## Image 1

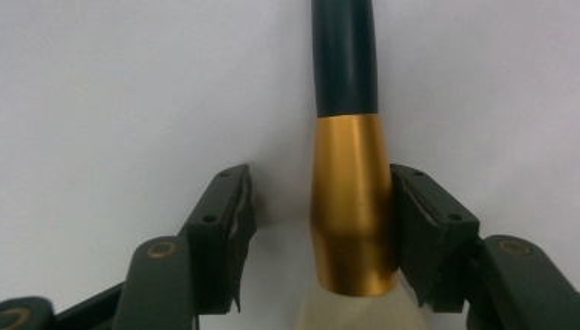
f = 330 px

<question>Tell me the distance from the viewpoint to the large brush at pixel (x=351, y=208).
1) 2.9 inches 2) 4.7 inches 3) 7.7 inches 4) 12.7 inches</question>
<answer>1</answer>
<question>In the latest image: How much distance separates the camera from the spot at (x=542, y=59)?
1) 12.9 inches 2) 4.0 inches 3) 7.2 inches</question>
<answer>2</answer>
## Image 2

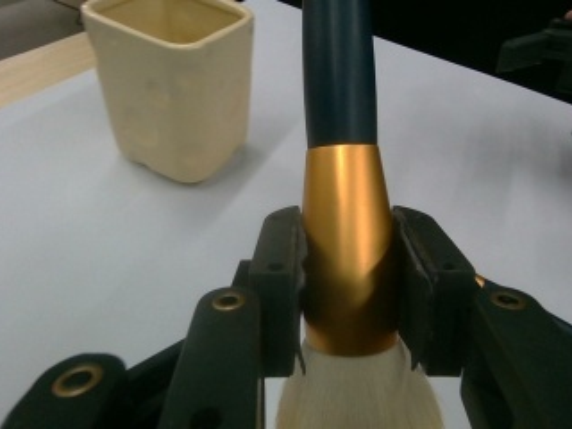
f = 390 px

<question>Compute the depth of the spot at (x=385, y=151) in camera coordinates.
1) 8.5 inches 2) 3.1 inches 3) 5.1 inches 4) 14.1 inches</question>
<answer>4</answer>
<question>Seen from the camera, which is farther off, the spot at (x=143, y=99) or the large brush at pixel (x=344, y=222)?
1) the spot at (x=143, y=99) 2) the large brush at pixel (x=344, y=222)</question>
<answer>1</answer>
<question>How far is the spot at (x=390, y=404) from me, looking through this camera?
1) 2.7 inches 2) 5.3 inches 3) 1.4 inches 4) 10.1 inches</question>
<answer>1</answer>
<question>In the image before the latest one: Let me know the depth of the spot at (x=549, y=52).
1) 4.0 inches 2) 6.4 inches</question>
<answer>1</answer>
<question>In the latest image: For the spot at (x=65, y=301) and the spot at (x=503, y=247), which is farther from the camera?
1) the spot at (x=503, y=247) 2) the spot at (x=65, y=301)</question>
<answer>1</answer>
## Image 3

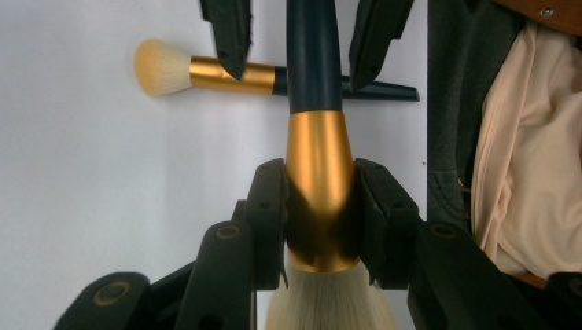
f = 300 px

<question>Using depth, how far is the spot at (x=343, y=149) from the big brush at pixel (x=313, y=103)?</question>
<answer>0.6 inches</answer>
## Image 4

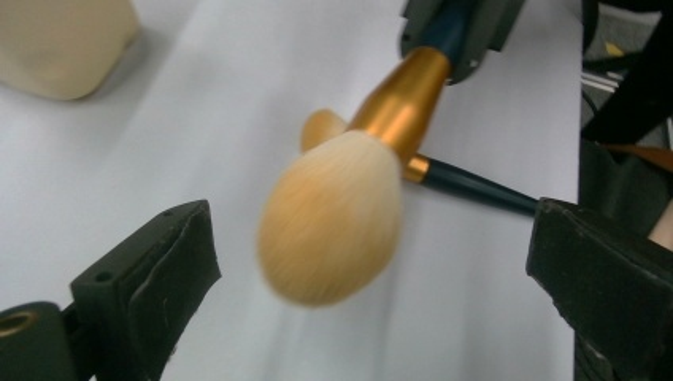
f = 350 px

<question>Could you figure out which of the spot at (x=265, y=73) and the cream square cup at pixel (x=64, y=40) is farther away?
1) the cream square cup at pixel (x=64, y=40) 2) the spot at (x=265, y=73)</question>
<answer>2</answer>
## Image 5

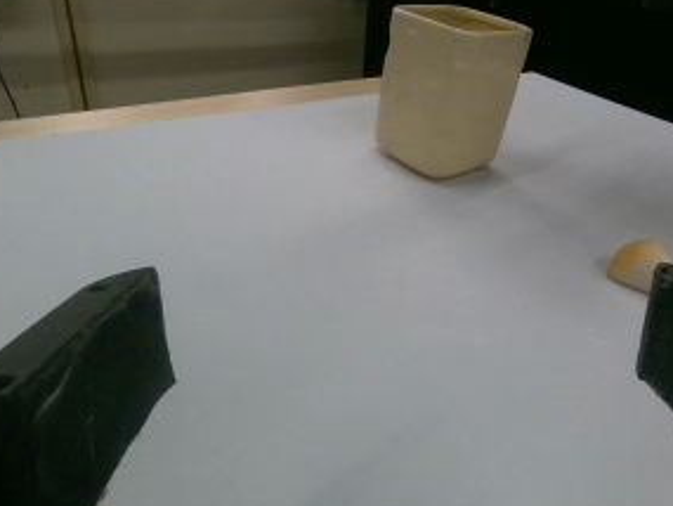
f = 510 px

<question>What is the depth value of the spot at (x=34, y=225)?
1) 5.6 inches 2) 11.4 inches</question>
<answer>2</answer>
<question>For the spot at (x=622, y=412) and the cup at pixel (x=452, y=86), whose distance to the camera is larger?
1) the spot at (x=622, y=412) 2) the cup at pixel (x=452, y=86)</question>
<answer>2</answer>
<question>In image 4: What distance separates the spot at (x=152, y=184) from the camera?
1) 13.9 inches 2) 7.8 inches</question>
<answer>2</answer>
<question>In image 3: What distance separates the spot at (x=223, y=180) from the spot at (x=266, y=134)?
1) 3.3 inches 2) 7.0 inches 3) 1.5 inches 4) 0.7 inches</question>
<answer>3</answer>
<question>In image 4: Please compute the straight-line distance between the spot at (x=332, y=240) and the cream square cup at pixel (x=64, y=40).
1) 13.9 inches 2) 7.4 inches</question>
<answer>2</answer>
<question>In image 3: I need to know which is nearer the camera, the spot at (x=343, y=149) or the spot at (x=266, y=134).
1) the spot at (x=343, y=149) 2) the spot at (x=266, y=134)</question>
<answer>1</answer>
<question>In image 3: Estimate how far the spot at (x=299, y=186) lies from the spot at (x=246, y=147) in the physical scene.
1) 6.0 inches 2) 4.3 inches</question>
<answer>2</answer>
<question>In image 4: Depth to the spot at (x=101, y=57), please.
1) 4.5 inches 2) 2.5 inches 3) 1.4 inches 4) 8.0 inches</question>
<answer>4</answer>
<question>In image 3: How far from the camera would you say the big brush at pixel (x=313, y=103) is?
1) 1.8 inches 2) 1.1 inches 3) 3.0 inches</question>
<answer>3</answer>
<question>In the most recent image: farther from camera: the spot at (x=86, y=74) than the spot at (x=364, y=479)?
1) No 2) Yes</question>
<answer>2</answer>
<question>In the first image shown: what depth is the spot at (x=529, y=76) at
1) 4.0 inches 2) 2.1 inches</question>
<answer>1</answer>
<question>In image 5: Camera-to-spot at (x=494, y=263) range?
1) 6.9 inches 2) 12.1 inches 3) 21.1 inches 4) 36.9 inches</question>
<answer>2</answer>
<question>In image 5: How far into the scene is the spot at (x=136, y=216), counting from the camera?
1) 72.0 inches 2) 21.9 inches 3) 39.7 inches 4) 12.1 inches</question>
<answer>4</answer>
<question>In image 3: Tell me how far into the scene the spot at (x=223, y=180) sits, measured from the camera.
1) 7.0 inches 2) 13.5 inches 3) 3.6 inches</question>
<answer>1</answer>
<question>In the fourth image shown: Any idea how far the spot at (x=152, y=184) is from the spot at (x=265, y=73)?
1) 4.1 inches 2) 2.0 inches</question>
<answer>1</answer>
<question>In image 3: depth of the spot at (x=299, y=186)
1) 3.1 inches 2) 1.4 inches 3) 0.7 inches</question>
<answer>1</answer>
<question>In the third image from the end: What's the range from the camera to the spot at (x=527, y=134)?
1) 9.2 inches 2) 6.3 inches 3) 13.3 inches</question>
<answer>1</answer>
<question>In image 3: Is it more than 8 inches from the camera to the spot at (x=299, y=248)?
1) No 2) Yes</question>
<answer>1</answer>
